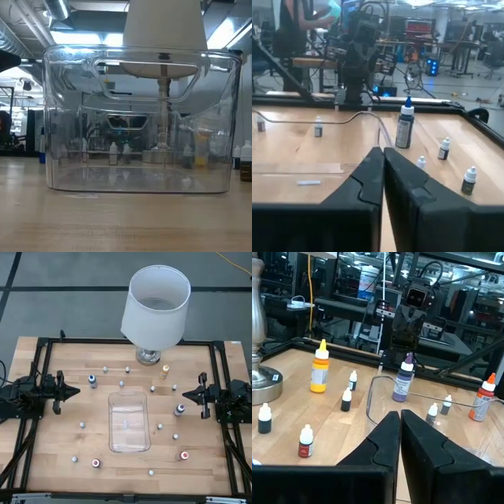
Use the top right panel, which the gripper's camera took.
### Tell me if the purple bottle at (x=404, y=126) is further right than the fingers.
Yes.

### How far must the end effector move forward until its tips are level with the purple bottle at (x=404, y=126) in inches?
About 14.5 inches.

